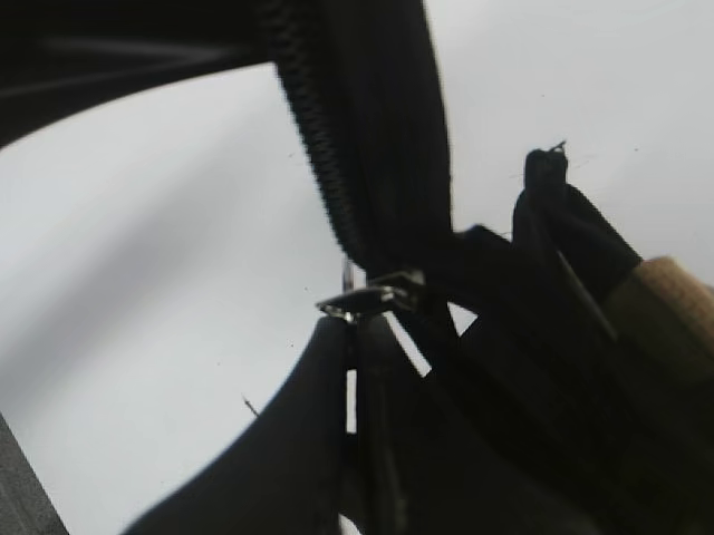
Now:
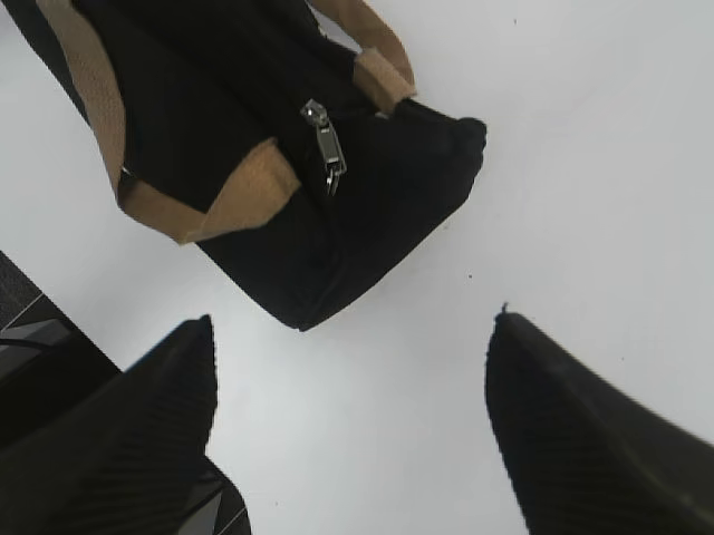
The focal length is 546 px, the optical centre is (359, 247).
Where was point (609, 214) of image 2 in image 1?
out of view
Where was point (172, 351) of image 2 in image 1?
on the gripper
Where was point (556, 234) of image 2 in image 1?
out of view
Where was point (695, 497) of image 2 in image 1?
on the gripper
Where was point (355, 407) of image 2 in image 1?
out of view
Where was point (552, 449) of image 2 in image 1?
on the gripper
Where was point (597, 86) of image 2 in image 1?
out of view
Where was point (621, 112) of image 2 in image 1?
out of view
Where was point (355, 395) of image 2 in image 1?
out of view
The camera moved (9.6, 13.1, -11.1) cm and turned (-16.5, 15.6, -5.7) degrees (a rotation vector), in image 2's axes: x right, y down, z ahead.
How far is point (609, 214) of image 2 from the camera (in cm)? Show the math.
Match in image 1: out of view, so can't triangulate
Estimated depth ≈ 40.2 cm
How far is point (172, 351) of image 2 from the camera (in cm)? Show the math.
Match in image 1: it moves with the camera, so can't triangulate
Estimated depth ≈ 9.9 cm
